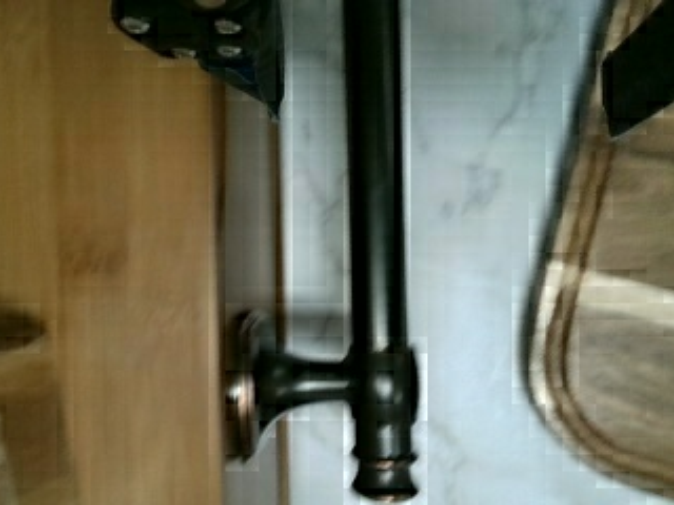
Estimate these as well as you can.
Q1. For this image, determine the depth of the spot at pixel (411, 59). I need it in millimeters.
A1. 310 mm

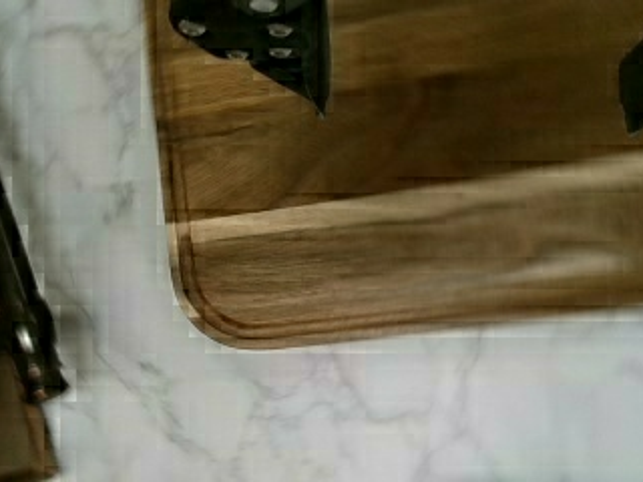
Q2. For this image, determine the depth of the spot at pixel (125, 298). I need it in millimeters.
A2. 424 mm

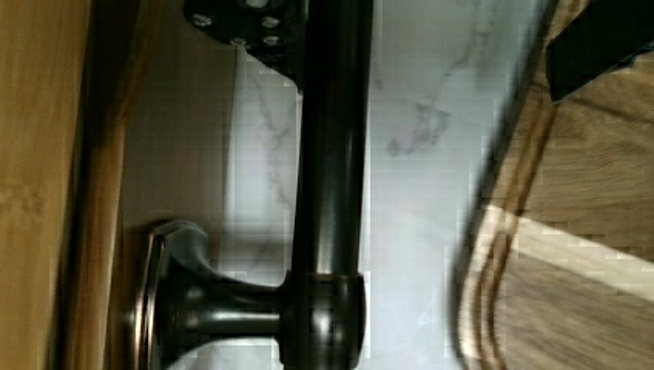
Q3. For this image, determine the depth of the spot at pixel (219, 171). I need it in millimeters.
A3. 210 mm

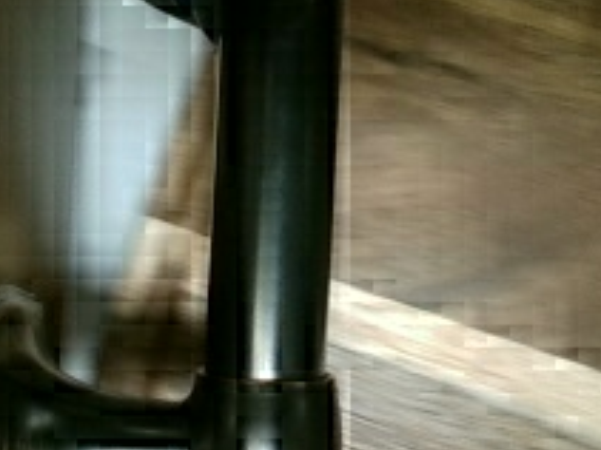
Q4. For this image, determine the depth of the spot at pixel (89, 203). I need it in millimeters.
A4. 227 mm

